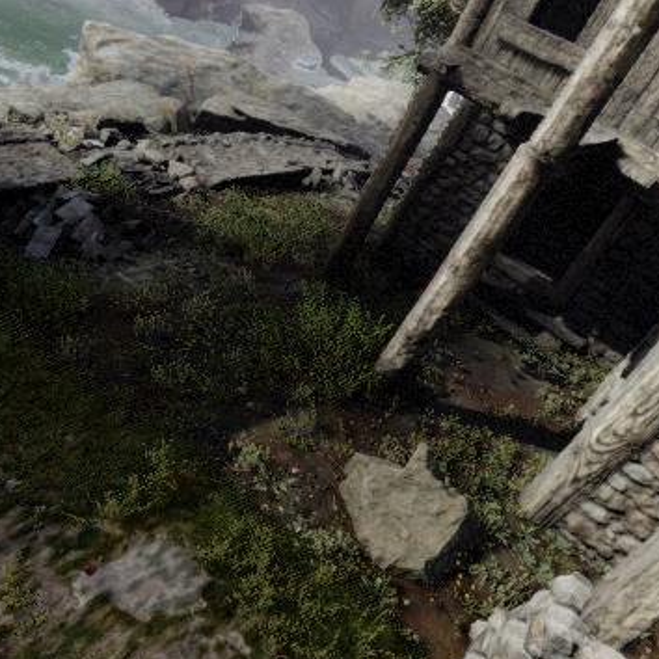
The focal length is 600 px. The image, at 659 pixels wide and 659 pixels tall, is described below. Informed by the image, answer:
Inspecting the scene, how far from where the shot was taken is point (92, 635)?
13.4 feet

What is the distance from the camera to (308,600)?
15.6ft

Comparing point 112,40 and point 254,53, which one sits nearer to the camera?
point 112,40

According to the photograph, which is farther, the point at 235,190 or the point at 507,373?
the point at 235,190

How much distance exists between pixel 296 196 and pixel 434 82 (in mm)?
7207

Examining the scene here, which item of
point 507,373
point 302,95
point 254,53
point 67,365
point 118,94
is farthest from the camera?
point 254,53

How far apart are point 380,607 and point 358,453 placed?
1568mm

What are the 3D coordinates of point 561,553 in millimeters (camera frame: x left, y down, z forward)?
(-2418, 2326, 6480)

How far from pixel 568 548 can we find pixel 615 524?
61 centimetres

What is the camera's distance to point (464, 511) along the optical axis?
5.96 meters

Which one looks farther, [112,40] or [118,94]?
[112,40]

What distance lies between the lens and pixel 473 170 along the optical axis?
1106 centimetres

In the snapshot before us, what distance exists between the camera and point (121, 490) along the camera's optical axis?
5.12 metres

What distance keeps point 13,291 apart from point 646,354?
7.66 meters

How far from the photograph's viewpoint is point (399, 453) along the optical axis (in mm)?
6897

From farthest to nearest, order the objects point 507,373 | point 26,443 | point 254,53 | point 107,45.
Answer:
point 254,53
point 107,45
point 507,373
point 26,443

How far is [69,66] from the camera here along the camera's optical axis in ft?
82.7

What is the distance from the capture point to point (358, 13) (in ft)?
229

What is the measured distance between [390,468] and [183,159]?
10730 millimetres

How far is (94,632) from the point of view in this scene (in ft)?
13.4

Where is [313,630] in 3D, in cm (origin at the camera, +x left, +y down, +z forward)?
(13, 227, 468)

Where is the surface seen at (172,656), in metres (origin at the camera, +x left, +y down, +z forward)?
(1.07, 2.18, 4.12)

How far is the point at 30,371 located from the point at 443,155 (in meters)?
8.33
